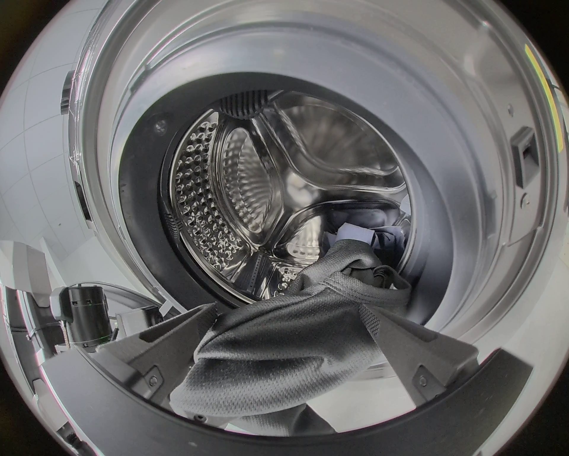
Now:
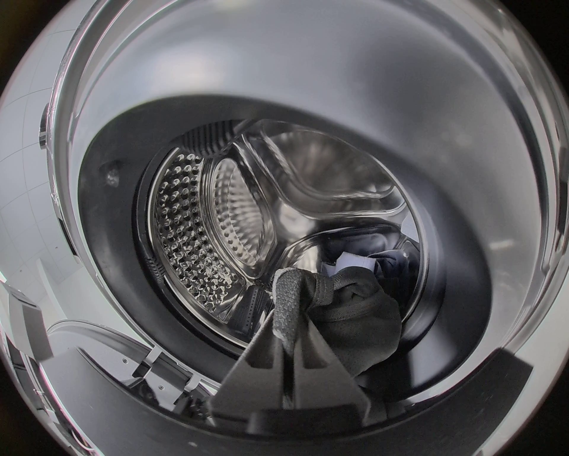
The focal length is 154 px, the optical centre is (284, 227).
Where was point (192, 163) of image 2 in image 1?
[205, 131]
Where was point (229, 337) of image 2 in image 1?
[237, 294]
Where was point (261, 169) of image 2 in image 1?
[273, 139]
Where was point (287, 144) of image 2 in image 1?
[298, 117]
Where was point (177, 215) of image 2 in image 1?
[189, 180]
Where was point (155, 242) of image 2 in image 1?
[173, 199]
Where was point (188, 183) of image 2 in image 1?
[201, 150]
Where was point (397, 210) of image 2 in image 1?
[398, 189]
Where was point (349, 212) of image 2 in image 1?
[353, 186]
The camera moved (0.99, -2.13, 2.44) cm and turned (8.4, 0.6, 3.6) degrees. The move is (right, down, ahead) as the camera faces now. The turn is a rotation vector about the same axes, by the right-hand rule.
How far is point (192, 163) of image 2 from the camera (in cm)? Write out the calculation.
Match in image 1: (205, 131)
Lens distortion: too large to triangulate
Depth ≈ 30.1 cm
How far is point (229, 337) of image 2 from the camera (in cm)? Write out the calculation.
Match in image 1: (237, 294)
Lens distortion: too large to triangulate
Depth ≈ 21.6 cm
